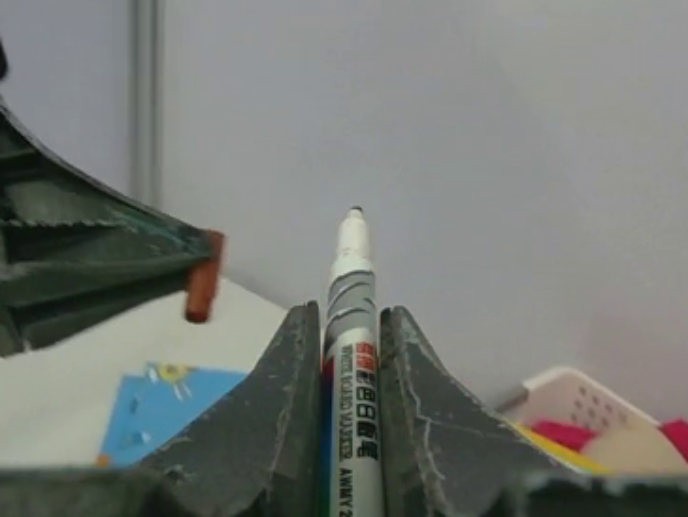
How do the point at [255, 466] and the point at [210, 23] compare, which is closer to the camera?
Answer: The point at [255, 466]
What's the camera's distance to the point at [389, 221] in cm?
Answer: About 83.9 cm
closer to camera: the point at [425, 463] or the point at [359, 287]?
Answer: The point at [425, 463]
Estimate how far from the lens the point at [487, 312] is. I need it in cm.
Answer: About 80.6 cm
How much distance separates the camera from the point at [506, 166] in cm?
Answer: About 73.9 cm
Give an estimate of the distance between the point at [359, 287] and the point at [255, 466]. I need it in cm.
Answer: About 8.1 cm
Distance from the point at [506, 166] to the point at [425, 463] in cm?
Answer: About 68.4 cm
